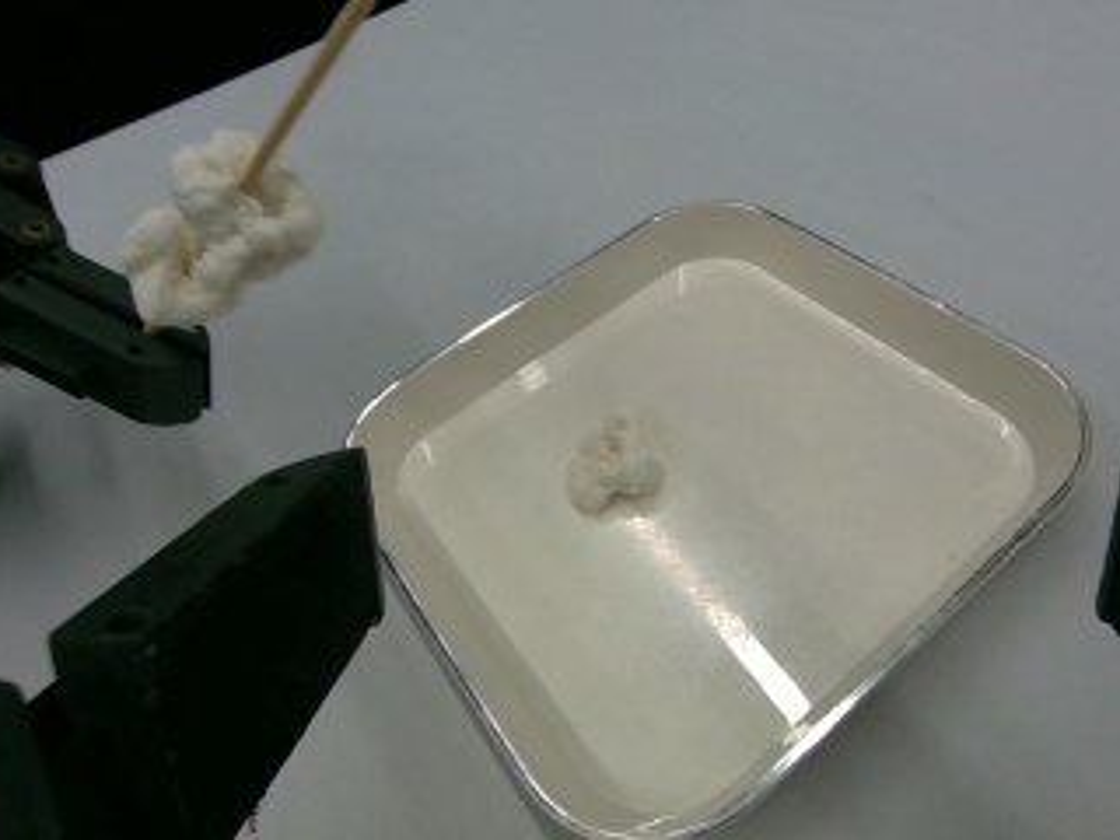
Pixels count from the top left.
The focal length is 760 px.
(1) How broad is the loose white puff?
Solution: About 0.9 inches.
